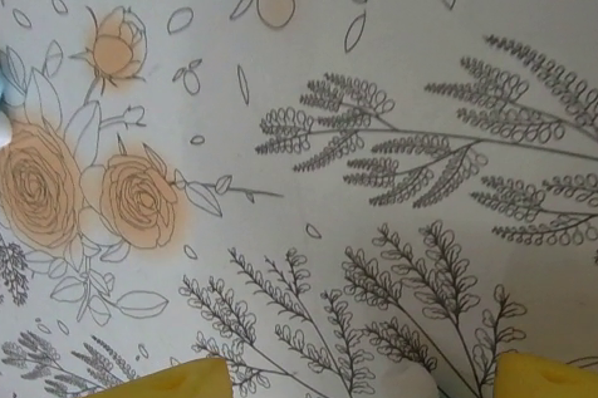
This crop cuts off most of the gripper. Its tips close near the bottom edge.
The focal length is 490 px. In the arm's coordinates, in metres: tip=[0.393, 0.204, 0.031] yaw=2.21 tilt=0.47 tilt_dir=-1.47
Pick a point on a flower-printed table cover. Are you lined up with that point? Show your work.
Flower-printed table cover: pixel (341, 136)
Going straight down, the gripper lands at: (393, 338)
Error right in the image: about -0.010 m
Error up in the image: about 0.045 m
Image right, in the arm's axes = (cos(yaw), sin(yaw)) = (cos(2.21), sin(2.21)) = (-0.597, 0.803)
Image up, in the arm's axes = (-sin(yaw), cos(yaw)) = (-0.803, -0.597)
Move = error right * image right + error up * image up = -0.010 * (-0.597, 0.803) + 0.045 * (-0.803, -0.597) = (-0.030, -0.035) m
Target = tip + move = (0.393, 0.204) + (-0.030, -0.035) = (0.363, 0.169) m
Length of the move = sqrt((-0.030)^2 + (-0.035)^2) = 0.046 m
Lined up (within 0.02 m)? 0.046 >= 0.02, so no
